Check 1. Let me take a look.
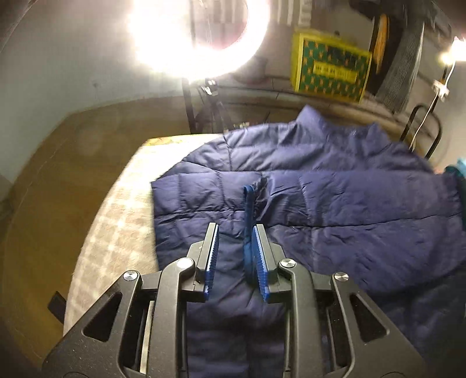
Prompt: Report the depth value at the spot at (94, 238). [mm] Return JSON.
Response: {"value_mm": 215}

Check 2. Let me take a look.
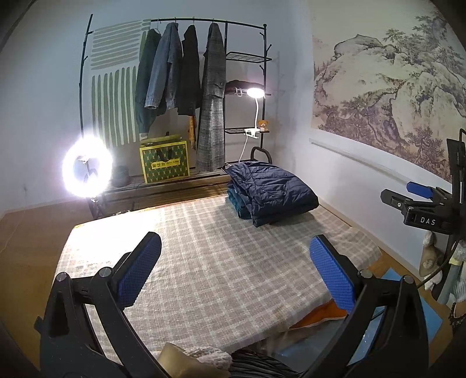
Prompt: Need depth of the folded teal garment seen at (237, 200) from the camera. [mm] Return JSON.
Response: {"value_mm": 737}

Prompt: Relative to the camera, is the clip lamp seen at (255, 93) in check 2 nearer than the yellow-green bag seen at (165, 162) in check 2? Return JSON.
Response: {"value": true}

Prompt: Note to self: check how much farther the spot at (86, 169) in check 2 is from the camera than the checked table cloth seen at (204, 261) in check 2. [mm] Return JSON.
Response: {"value_mm": 144}

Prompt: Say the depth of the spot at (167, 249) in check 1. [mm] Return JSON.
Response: {"value_mm": 177}

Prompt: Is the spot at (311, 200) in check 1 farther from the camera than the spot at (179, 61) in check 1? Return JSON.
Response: {"value": false}

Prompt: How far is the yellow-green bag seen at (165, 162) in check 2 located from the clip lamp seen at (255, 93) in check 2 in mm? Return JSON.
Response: {"value_mm": 769}

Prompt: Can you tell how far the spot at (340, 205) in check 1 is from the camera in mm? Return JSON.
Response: {"value_mm": 184}

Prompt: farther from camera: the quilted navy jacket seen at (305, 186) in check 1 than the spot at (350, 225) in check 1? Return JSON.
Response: {"value": true}

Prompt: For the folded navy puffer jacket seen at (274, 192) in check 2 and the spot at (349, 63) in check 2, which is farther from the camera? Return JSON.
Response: {"value": "spot at (349, 63) in check 2"}

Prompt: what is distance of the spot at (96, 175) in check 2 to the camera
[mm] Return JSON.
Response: {"value_mm": 719}

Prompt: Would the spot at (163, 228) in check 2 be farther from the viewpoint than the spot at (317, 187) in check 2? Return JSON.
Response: {"value": false}

